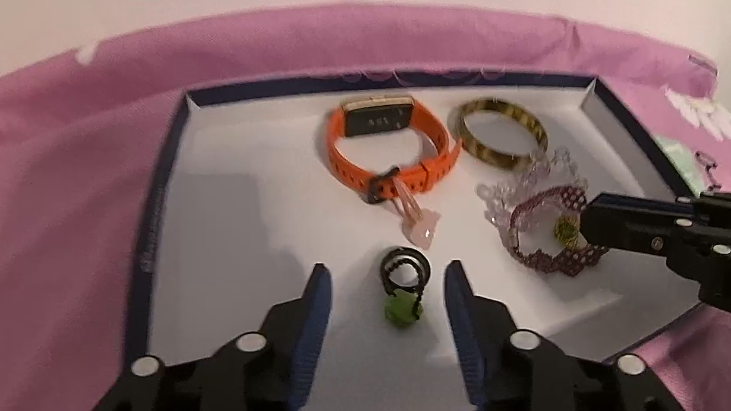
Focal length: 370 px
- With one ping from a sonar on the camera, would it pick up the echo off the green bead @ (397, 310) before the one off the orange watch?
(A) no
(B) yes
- (B)
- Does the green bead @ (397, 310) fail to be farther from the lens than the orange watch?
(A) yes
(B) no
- (A)
